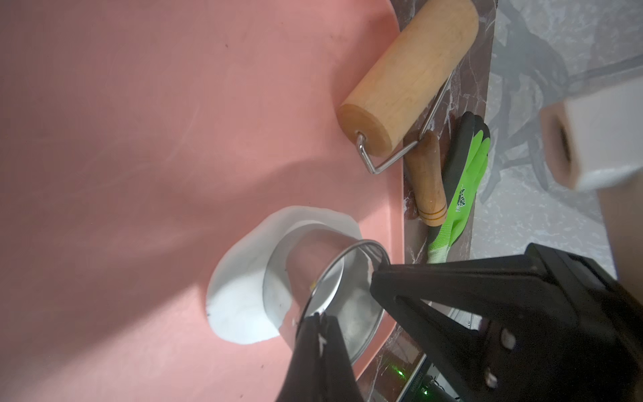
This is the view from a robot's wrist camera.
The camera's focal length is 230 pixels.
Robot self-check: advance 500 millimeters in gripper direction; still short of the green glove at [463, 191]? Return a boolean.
False

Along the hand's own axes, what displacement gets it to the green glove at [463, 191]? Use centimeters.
Measured from the fingertips in the end effector's frame, the green glove at [463, 191] lies 20.1 centimeters to the right, 4.4 centimeters down and 22.4 centimeters forward.

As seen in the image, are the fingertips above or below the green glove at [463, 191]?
In the image, the fingertips are below the green glove at [463, 191].

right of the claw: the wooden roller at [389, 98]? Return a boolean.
True

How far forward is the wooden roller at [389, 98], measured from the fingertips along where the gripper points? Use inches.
The forward distance from the fingertips along the gripper's axis to the wooden roller at [389, 98] is 2.6 inches.

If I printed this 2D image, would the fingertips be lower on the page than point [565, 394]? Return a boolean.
False.

